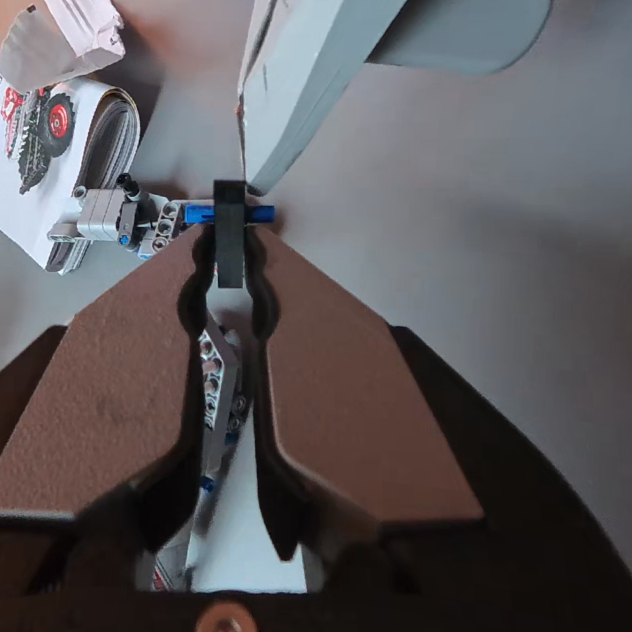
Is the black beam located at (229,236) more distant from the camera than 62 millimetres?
Yes
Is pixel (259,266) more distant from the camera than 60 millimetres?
Yes
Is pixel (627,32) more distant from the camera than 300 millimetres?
No
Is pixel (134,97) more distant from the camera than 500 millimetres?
No
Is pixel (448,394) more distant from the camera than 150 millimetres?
No
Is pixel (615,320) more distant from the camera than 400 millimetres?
No
